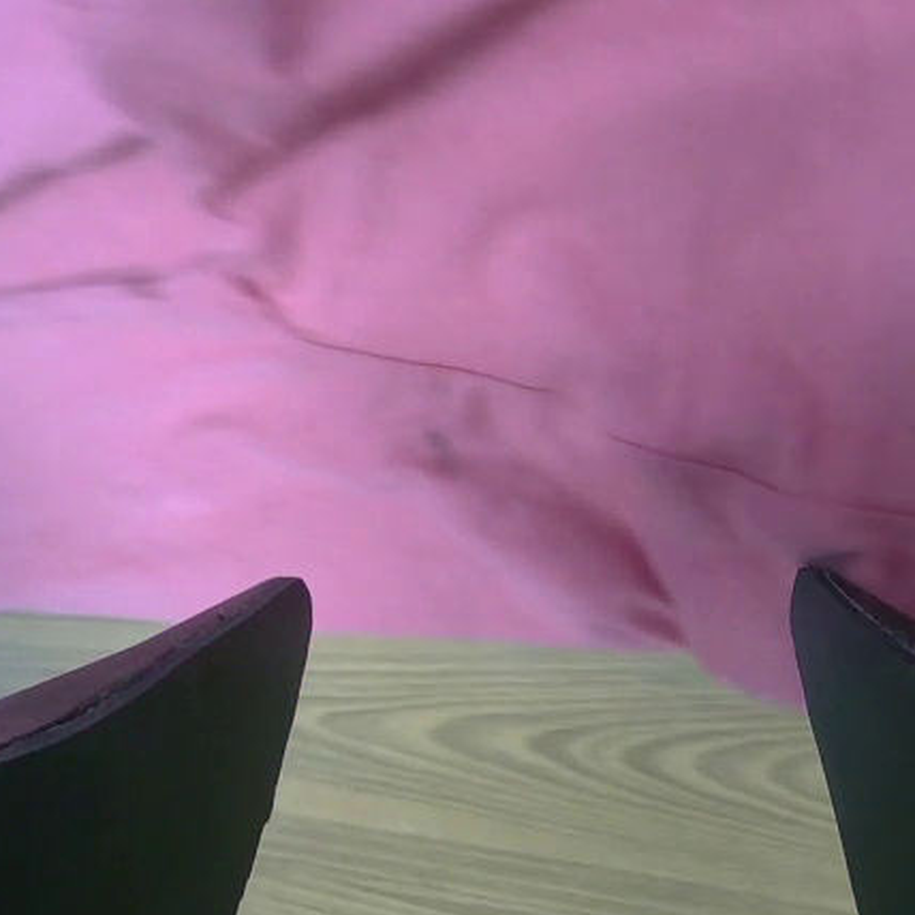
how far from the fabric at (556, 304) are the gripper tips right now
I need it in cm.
7.2cm.
